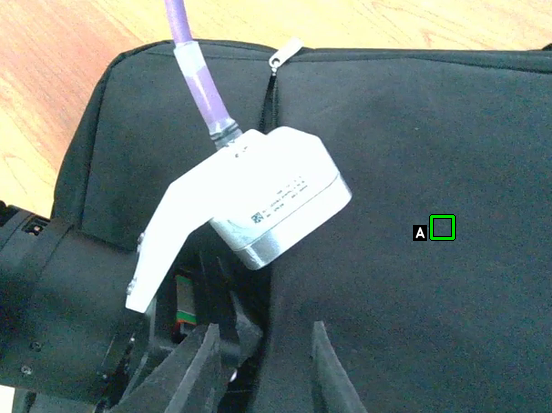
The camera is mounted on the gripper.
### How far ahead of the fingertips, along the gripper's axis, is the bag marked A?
7 centimetres

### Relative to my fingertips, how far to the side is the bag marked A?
right 8 centimetres

